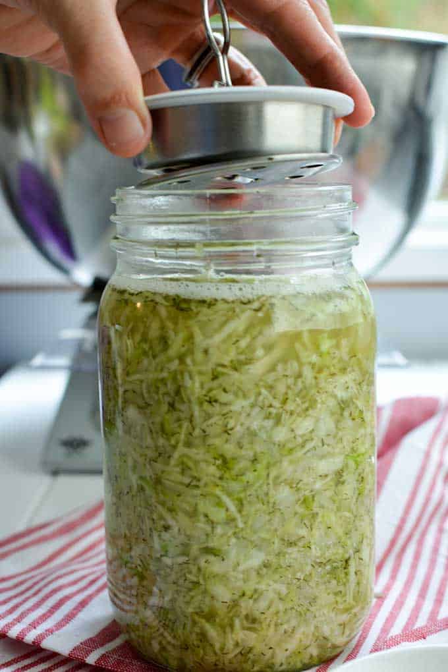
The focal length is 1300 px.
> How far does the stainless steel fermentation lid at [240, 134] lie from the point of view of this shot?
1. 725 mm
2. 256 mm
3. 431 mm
3.
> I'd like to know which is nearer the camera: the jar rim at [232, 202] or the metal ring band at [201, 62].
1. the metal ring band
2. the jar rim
2.
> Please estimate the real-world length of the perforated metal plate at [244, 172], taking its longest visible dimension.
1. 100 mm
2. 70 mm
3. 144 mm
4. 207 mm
2.
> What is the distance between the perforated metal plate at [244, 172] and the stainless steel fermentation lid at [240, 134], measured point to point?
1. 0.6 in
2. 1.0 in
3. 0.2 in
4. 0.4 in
2.
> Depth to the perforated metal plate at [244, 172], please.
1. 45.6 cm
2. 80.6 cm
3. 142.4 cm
1.
